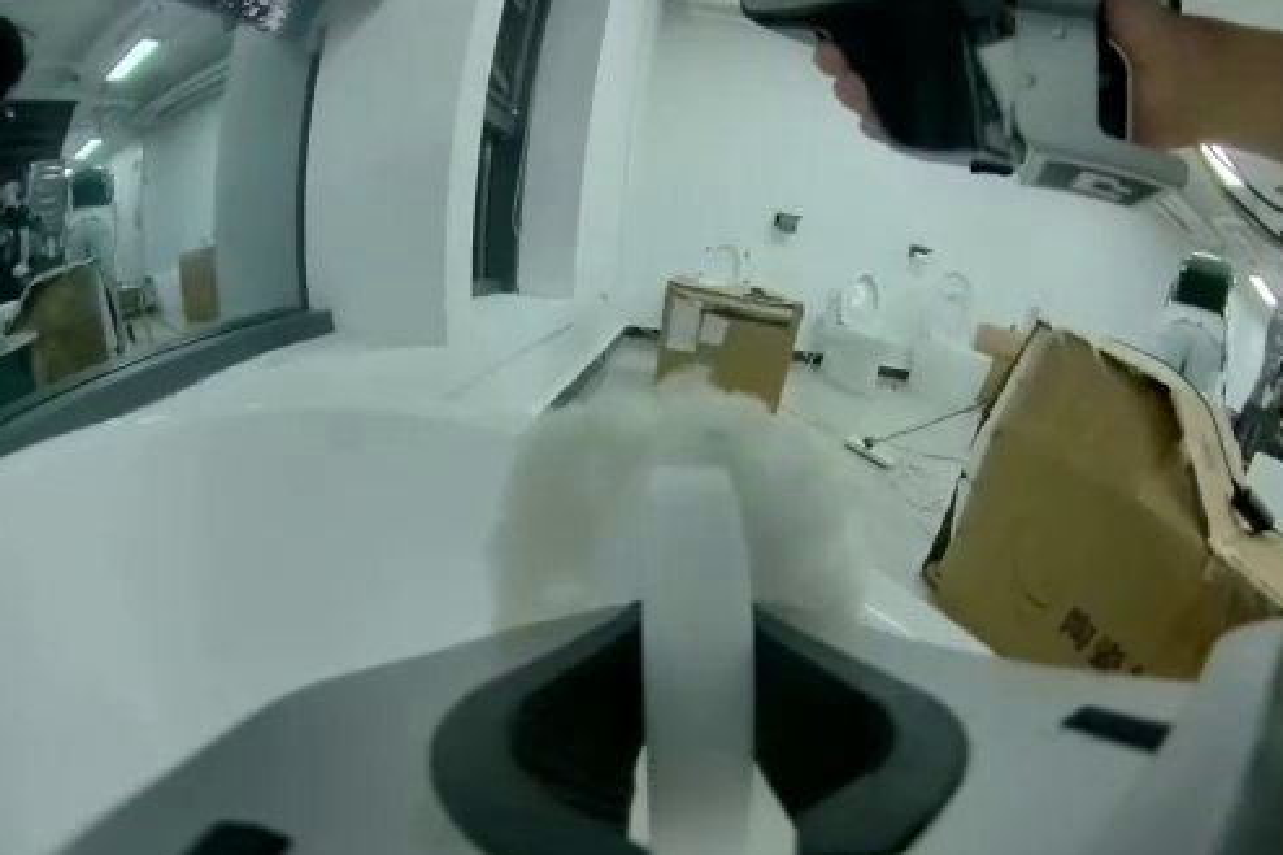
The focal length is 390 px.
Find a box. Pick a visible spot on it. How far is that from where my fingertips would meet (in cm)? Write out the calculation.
Where the fingertips would meet: pixel (722, 595), depth ~ 11.0 cm
Box: pixel (731, 331), depth ~ 128.8 cm
Forward = object depth - fingertip depth = 128.8 - 11.0 = 117.8 cm
Right of the fingertips ~ 11.0 cm
Down from the fingertips ~ -33.5 cm
Straight-line distance = sqrt(forward**2 + right**2 + down**2) = sqrt(117.8**2 + 11.0**2 + (-33.5)**2) = 123.0 cm
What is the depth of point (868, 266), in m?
2.741
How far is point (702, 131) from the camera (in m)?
2.362
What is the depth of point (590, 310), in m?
1.718
